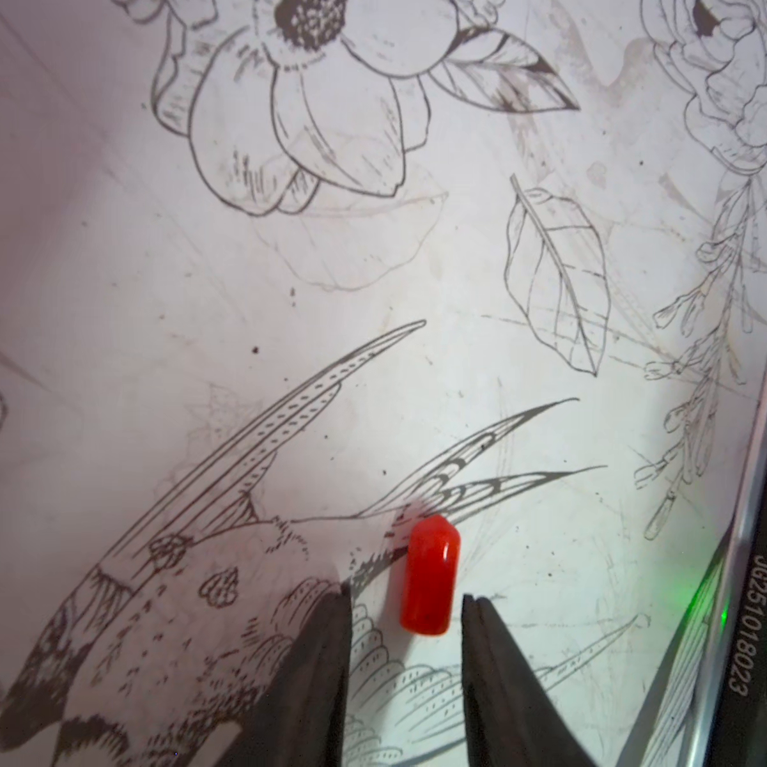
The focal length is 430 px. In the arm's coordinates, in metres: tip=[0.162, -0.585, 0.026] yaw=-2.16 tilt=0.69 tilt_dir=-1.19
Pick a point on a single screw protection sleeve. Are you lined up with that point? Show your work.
Single screw protection sleeve: pixel (429, 574)
Going straight down, the gripper lands at: (402, 614)
Offset right in the image: about 0.006 m
Offset up in the image: about 0.007 m
Image right, in the arm's axes = (cos(yaw), sin(yaw)) = (cos(-2.16), sin(-2.16)) = (-0.556, -0.831)
Image up, in the arm's axes = (-sin(yaw), cos(yaw)) = (0.831, -0.556)
Move = offset right * image right + offset up * image up = 0.006 * (-0.556, -0.831) + 0.007 * (0.831, -0.556) = (0.002, -0.009) m
New position = tip + move = (0.162, -0.585) + (0.002, -0.009) = (0.164, -0.594) m
Distance to move = sqrt(0.002^2 + (-0.009)^2) = 0.009 m
Lined up (within 0.02 m)? 0.009 < 0.02, so yes
